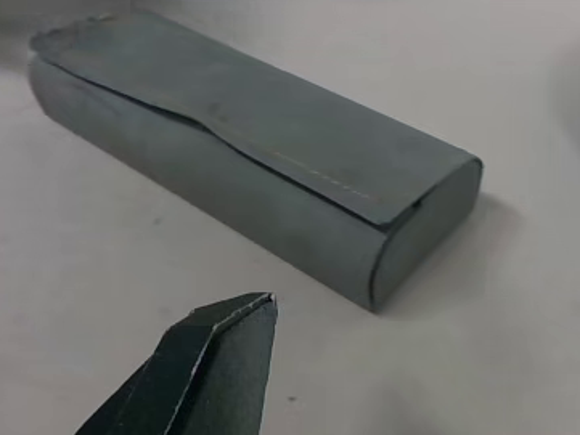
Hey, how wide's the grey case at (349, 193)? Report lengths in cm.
5.2 centimeters

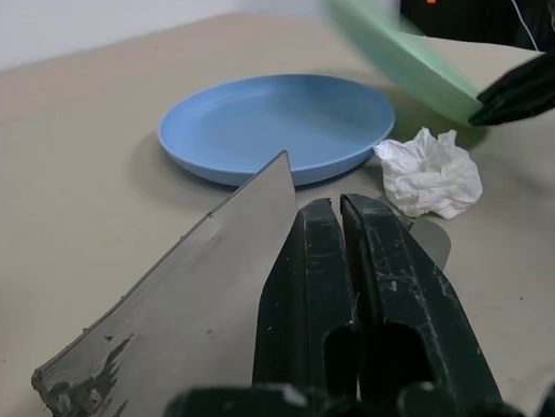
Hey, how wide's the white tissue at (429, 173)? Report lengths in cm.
5.0 centimeters

